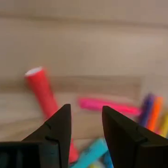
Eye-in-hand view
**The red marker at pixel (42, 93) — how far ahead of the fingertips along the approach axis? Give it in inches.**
about 1.7 inches

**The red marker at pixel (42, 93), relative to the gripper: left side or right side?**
left

